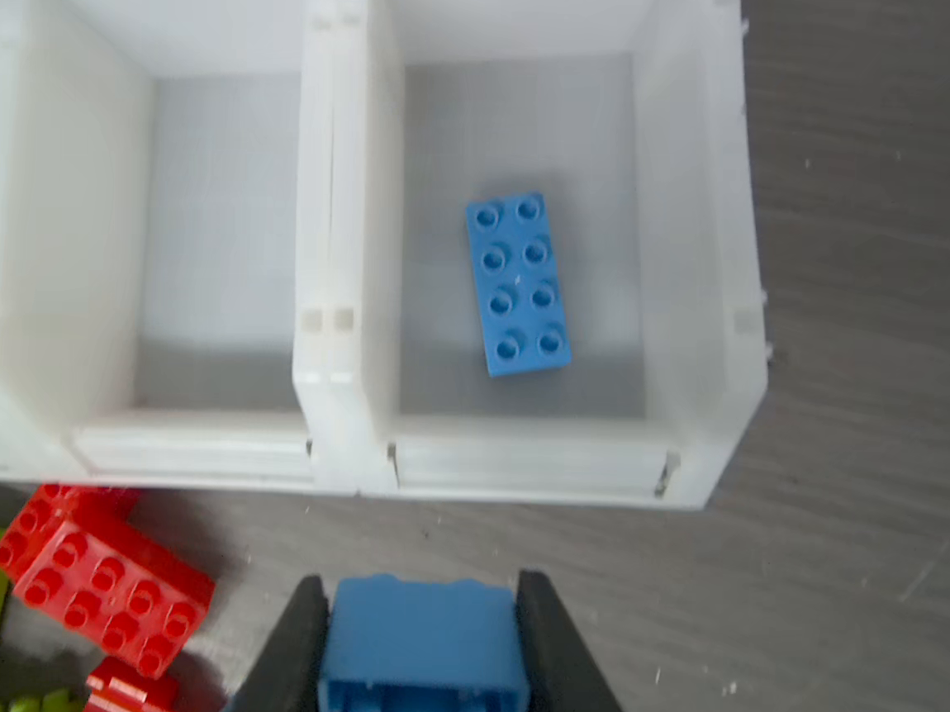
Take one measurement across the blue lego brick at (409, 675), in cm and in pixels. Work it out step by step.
True size ≈ 2.7 cm
Edges: (320, 675), (525, 675)
Apparent size = 525 - 320 = 205 px
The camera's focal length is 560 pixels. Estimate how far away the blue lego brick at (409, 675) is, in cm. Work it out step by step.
Distance = focal length × true size / apparent size = 560 × 2.7 / 205 = 7.4 cm
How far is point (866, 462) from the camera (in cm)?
21.1
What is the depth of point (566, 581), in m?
0.217
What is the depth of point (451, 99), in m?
0.242
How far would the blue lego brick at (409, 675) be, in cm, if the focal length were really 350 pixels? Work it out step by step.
Distance = focal length × true size / apparent size = 350 × 2.7 / 205 = 4.6 cm
